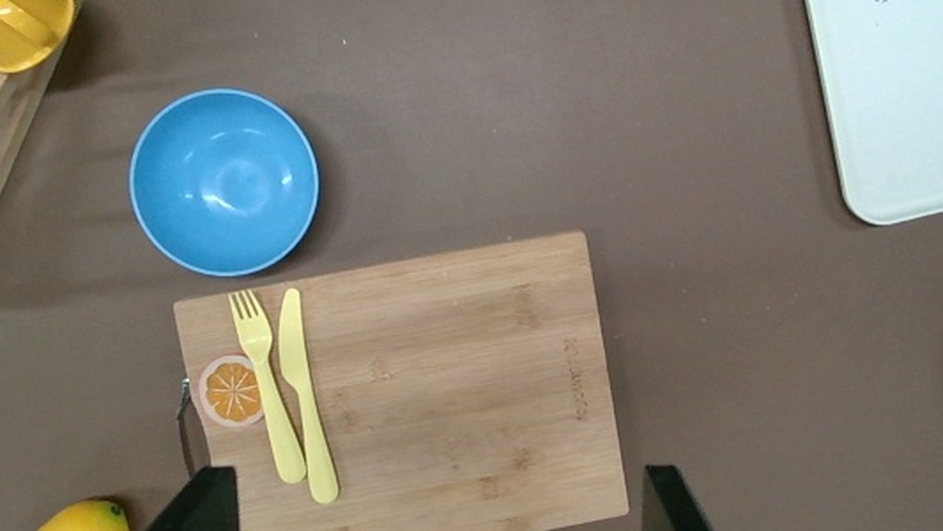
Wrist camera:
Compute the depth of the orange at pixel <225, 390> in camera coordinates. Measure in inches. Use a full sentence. The distance between the lens and the orange at pixel <225, 390> is 21.1 in.
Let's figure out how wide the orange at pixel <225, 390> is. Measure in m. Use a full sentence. To fit around the orange at pixel <225, 390>, the fingers should spread 0.048 m.
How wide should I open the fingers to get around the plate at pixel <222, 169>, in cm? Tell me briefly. The plate at pixel <222, 169> is roughly 13.2 cm across.
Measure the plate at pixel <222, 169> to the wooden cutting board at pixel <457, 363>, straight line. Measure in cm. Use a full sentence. From the plate at pixel <222, 169> to the wooden cutting board at pixel <457, 363> it is 23.8 cm.
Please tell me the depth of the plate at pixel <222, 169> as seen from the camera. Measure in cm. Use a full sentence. The distance between the lens and the plate at pixel <222, 169> is 52.9 cm.
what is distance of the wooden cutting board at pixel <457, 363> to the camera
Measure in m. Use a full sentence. Seen from the camera, the wooden cutting board at pixel <457, 363> lies at a depth of 0.546 m.
